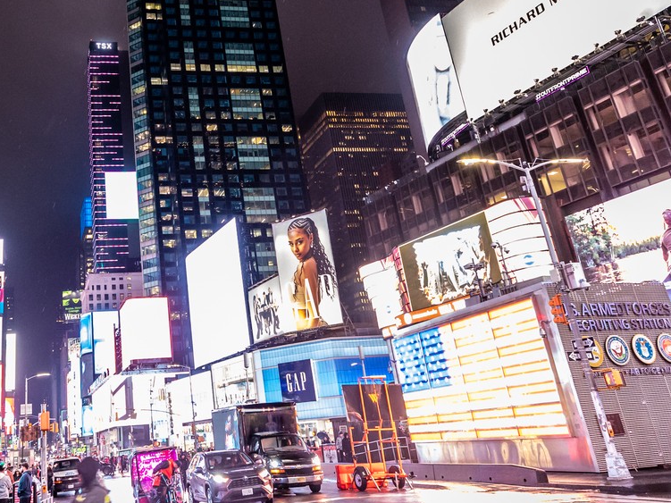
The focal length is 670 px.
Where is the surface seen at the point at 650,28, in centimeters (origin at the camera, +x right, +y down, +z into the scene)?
(1597, -1168, 3643)

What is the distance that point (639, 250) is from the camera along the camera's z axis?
51165 mm

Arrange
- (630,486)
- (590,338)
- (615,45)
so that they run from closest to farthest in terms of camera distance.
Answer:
(630,486), (590,338), (615,45)

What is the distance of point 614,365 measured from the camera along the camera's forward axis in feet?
83.9

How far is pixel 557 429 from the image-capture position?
25285mm

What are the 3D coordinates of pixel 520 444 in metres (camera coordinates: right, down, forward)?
(6.55, 6.94, 26.93)

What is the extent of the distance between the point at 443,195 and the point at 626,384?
51.3m

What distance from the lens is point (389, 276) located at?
39.5m

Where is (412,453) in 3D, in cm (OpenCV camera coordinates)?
(374, 1048, 3789)

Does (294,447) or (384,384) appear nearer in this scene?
(294,447)

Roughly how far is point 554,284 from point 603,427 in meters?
4.81

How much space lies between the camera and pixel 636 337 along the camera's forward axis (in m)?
26.6

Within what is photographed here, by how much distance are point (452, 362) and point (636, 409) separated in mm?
7393

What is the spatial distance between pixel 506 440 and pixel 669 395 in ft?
19.3

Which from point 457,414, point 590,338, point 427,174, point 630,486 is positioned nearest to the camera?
point 630,486

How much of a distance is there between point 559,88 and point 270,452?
2593cm

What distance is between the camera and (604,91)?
58.2m

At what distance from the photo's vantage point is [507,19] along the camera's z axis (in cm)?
4198

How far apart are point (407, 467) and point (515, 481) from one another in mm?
10348

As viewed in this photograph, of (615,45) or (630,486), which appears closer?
(630,486)

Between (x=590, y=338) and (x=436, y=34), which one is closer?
(x=590, y=338)

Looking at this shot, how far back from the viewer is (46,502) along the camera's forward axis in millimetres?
30121

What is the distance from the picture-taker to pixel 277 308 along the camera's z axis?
2700 inches
